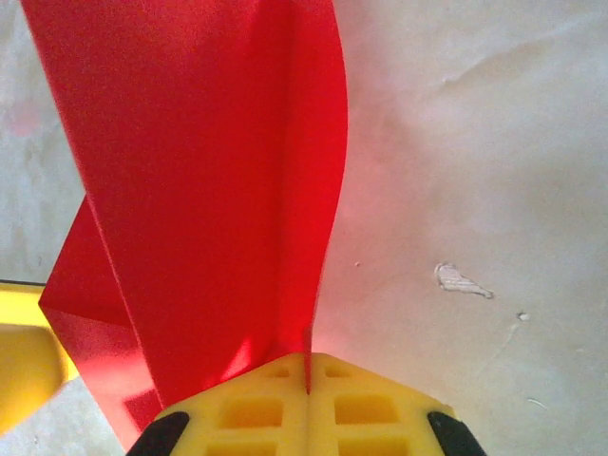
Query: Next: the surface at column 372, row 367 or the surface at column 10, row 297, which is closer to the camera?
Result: The surface at column 372, row 367
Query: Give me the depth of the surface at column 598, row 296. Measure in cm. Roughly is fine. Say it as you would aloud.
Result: Seven centimetres
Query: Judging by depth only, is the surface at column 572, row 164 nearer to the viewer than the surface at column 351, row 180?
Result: Yes
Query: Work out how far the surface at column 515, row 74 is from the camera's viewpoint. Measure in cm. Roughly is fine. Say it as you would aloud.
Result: Eight centimetres
